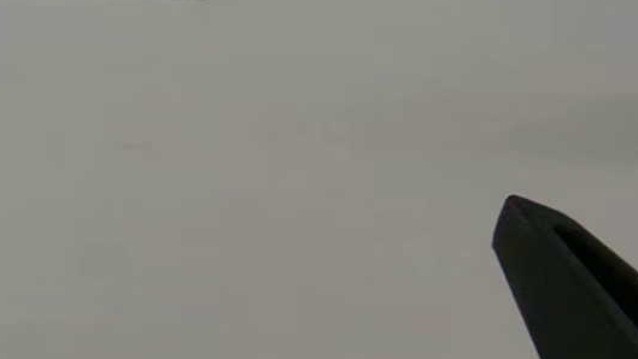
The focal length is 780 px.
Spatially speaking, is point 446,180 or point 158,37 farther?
point 158,37

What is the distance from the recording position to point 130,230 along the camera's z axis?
0.931ft

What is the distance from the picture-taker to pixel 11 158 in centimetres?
31.2

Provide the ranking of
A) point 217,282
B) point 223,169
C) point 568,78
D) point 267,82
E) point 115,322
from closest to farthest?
point 115,322 → point 217,282 → point 223,169 → point 267,82 → point 568,78

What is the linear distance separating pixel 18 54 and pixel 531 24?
0.292 metres

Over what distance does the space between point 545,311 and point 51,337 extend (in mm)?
169

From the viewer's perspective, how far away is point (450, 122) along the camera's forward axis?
383 mm

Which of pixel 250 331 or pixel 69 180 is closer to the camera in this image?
pixel 250 331

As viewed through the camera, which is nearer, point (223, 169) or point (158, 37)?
point (223, 169)

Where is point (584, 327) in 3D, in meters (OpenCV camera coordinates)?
(0.032, 0.019, 0.104)

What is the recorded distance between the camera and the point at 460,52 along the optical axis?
0.449 m

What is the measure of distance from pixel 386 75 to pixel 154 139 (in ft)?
0.434

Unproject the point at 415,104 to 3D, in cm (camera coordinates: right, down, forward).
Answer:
(4.3, -3.5, 39.3)

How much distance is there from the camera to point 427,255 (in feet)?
0.976

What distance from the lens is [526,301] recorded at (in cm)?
11.9

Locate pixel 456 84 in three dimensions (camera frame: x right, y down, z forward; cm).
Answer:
(6.5, -4.6, 41.5)

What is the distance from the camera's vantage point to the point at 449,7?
1.642 feet

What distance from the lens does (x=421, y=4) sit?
500mm

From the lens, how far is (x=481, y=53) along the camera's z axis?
449mm

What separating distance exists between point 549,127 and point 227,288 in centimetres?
19.2

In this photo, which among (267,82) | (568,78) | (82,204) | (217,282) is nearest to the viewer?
(217,282)

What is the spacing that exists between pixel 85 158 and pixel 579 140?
0.221 metres
